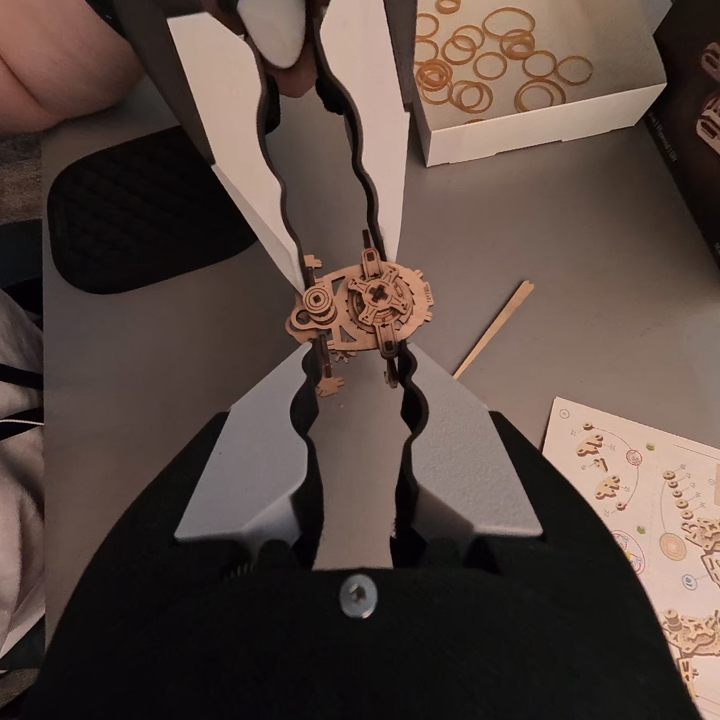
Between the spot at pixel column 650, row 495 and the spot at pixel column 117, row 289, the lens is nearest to the spot at pixel column 650, row 495.
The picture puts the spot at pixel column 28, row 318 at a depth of 30.9 cm.
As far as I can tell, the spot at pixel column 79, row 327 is 27.2 cm from the camera.
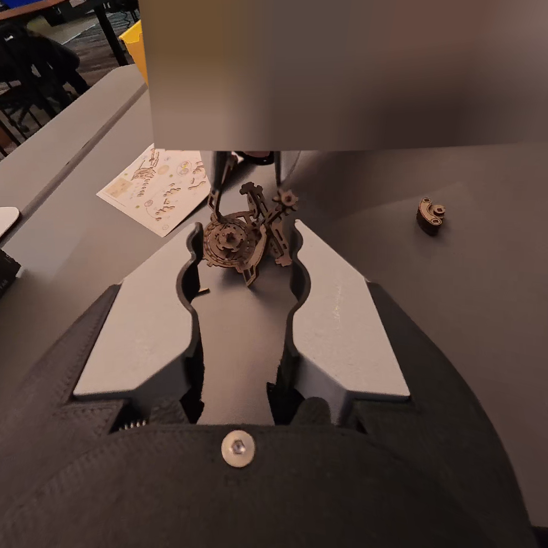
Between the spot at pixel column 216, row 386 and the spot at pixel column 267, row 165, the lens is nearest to the spot at pixel column 216, row 386.
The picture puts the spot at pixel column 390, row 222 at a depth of 24.4 cm.
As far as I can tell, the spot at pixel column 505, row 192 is 24.7 cm from the camera.
